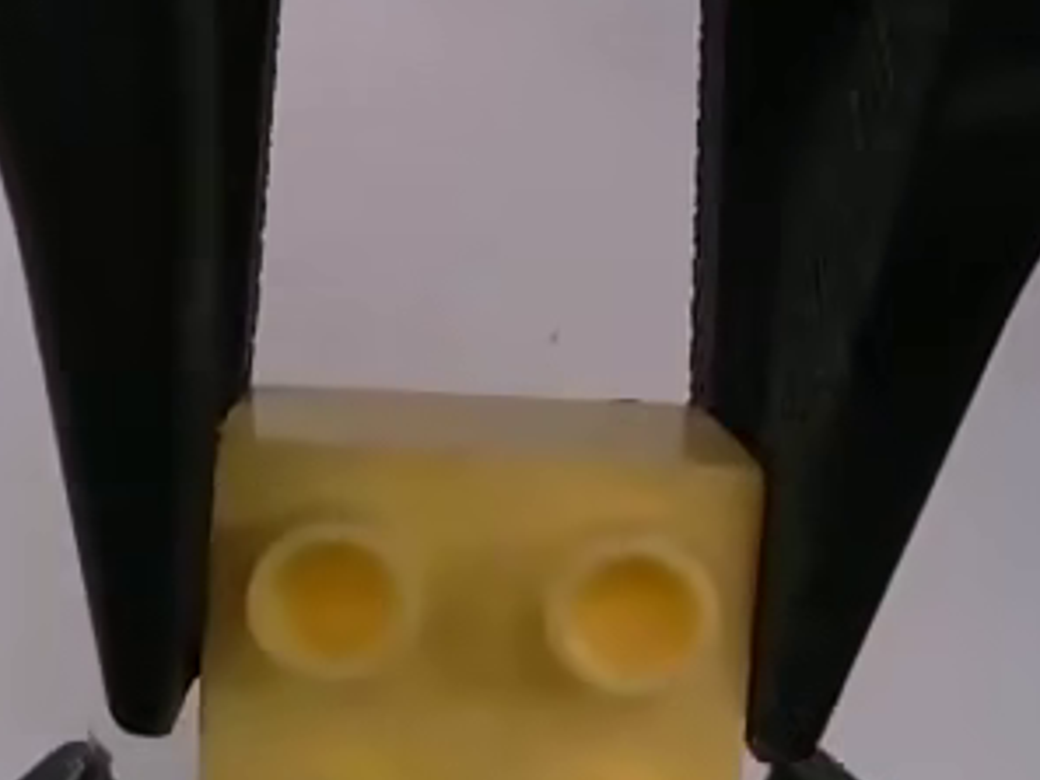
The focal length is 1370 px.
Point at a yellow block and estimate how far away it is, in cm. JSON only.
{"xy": [484, 596], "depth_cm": 7.8}
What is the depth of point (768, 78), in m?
0.10
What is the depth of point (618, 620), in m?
0.08
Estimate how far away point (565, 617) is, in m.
0.08
